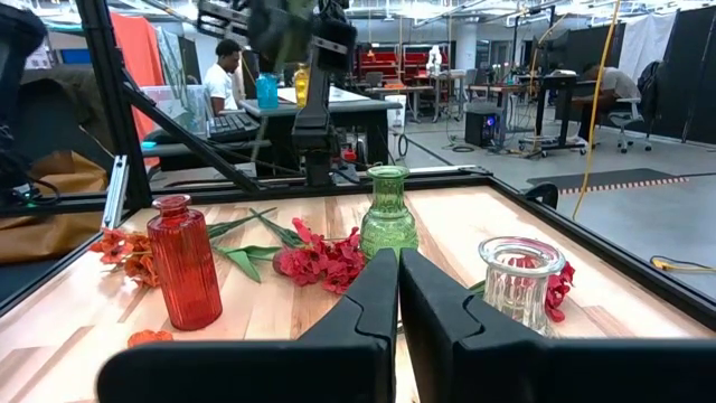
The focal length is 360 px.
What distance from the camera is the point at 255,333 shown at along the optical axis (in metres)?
0.357

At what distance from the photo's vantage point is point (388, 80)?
538.0 centimetres

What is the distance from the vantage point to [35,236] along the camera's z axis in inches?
27.82

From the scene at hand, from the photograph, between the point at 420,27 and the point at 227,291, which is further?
the point at 420,27

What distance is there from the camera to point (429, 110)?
5713mm

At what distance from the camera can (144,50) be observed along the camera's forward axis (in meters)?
3.720

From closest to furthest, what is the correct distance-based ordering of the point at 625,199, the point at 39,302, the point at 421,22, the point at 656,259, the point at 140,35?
the point at 39,302 → the point at 656,259 → the point at 625,199 → the point at 140,35 → the point at 421,22

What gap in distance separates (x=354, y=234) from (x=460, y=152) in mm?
4500

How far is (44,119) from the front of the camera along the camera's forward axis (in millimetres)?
1189

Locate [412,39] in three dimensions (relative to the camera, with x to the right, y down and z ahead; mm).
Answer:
(701, -2388, 5274)

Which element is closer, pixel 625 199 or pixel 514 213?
pixel 514 213

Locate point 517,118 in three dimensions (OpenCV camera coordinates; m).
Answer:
(2.235, -1.240, 5.263)

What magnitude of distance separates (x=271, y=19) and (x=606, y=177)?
4184 millimetres

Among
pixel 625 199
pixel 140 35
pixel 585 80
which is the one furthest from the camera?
pixel 585 80

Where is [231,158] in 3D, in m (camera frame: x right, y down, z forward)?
(-0.367, -0.123, 0.993)

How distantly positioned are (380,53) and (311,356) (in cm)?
564.6

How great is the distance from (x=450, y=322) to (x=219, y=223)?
1.982 ft

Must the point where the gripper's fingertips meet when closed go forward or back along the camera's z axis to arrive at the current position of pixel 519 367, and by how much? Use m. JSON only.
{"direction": "back", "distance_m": 0.070}

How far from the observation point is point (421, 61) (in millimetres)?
5365

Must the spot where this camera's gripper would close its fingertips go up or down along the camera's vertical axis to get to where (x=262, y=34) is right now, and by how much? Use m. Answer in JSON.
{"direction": "up", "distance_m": 0.200}

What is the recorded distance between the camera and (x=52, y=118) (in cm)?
119.8

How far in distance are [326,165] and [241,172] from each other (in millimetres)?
171

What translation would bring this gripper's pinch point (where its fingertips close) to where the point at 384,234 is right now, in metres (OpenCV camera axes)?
(0.012, 0.018, 0.308)

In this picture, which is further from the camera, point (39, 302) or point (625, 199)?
point (625, 199)

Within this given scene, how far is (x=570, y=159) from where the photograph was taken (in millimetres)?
4298

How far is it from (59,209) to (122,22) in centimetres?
375.0

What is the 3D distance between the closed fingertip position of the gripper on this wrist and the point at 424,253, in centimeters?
40.6
